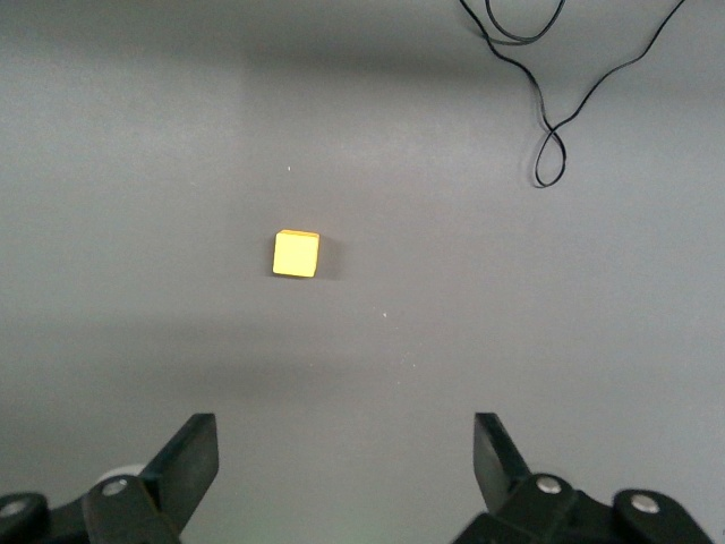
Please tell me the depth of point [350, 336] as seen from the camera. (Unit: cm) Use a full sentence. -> The distance between the lens and point [350, 336] is 62.0 centimetres.
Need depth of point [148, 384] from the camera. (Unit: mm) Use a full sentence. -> From the lens, point [148, 384] is about 615 millimetres away.
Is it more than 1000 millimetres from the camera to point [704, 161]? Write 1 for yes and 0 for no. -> 0
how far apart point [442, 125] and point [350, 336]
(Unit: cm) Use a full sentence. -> Between point [442, 125] and point [350, 336], the distance is 31.2 centimetres.
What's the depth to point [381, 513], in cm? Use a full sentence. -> The distance between the lens and point [381, 513] is 67.0 centimetres.
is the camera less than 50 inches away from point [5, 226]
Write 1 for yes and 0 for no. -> 1
